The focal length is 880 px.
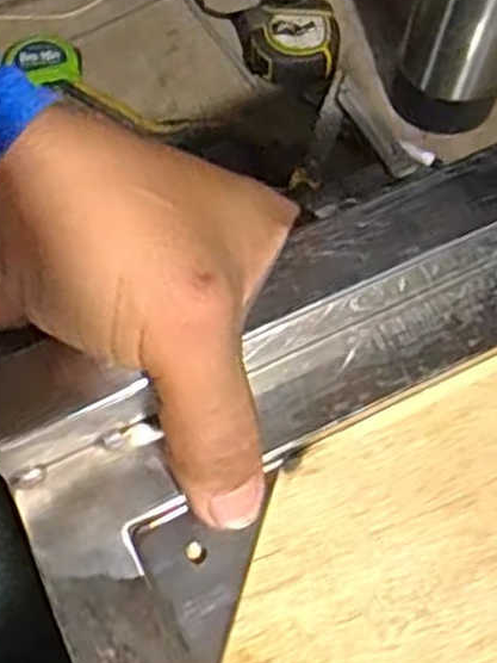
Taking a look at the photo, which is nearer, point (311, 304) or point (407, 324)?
point (311, 304)

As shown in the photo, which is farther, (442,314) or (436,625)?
(442,314)

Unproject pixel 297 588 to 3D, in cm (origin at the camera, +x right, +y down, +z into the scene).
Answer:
(1.3, 6.8, 24.5)

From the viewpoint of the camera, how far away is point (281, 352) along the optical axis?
26.4cm

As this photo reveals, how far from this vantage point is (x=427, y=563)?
248 mm

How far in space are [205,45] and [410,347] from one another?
0.613m

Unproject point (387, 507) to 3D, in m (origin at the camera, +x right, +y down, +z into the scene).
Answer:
(0.038, 0.048, 0.254)

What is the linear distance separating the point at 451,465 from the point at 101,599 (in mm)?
103

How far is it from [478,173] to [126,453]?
0.428 ft

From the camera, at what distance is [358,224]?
25.5 cm

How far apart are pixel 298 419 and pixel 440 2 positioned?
0.502m

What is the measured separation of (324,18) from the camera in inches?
30.04

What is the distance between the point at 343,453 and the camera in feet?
0.853

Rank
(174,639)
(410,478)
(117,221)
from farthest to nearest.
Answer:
(410,478), (174,639), (117,221)

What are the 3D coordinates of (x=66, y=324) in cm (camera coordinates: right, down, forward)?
(-4.5, -0.2, 21.6)

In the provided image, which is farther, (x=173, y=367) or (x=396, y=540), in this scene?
(x=396, y=540)

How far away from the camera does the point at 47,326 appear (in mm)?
221

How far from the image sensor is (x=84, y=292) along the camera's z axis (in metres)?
0.207

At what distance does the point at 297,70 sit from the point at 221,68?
8.0 cm

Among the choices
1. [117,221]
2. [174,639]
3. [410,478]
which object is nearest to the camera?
[117,221]

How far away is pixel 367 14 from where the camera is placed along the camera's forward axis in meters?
0.889

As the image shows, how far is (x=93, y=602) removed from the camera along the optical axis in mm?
235

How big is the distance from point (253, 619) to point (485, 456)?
8.0cm
